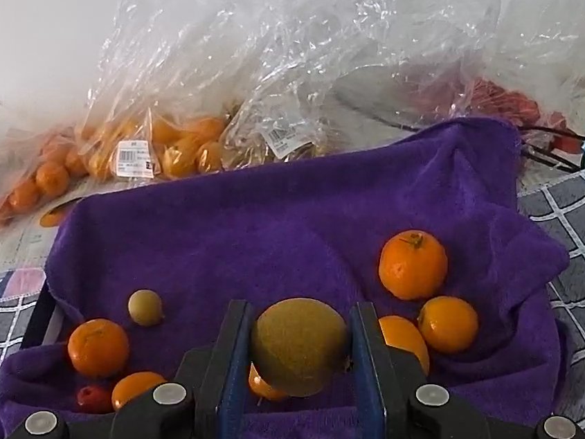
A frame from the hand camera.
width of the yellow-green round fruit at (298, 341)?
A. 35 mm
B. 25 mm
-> B
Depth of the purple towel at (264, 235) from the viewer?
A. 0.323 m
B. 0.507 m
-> A
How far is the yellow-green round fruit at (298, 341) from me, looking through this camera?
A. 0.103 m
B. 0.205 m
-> A
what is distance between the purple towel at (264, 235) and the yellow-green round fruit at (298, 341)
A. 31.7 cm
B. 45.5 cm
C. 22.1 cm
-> C
